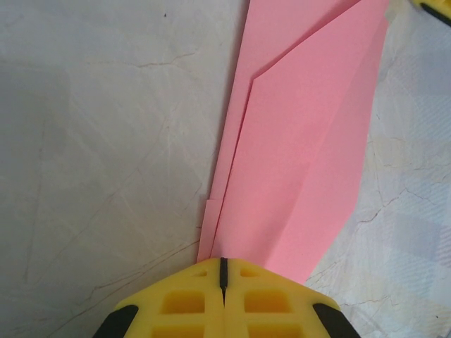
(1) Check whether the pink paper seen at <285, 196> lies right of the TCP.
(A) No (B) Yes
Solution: B
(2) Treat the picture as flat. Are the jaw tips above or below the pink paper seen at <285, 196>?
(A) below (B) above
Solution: A
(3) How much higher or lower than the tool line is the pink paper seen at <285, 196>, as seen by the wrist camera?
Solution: 1.4 cm up
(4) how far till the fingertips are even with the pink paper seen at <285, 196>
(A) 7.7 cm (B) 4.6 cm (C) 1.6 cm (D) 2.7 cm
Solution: D
